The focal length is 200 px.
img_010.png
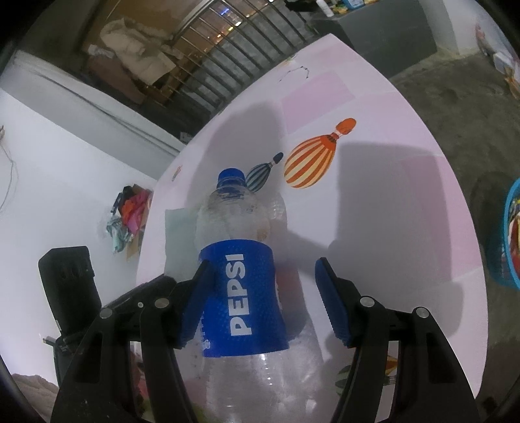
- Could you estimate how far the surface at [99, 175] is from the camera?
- It's 103.8 cm away.
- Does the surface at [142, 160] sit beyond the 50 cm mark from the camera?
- yes
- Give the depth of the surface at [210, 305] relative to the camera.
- 11.5 cm.
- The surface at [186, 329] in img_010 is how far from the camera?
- Depth: 7.1 cm.
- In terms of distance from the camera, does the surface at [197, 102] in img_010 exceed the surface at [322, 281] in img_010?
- yes
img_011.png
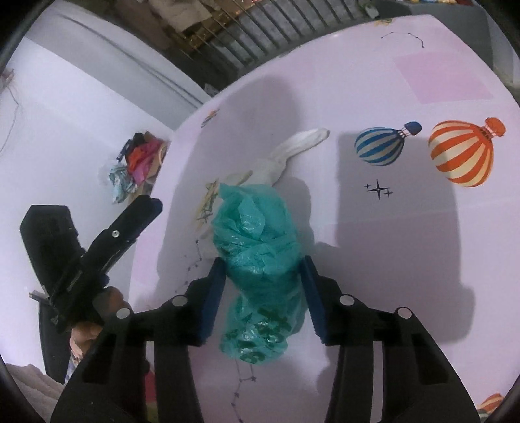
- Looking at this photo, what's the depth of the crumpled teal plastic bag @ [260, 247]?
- Depth: 10.4 cm.
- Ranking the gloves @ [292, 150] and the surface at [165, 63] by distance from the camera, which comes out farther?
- It would be the surface at [165, 63].
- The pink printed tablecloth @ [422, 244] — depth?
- I'd say 9.5 cm.
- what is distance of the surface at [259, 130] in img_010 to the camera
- 30.1 cm, roughly.
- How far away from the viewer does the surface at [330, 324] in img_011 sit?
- I'd say 6.6 cm.
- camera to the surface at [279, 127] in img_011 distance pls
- Estimated at 21.3 cm.
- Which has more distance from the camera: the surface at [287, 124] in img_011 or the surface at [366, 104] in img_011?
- I think the surface at [287, 124] in img_011.
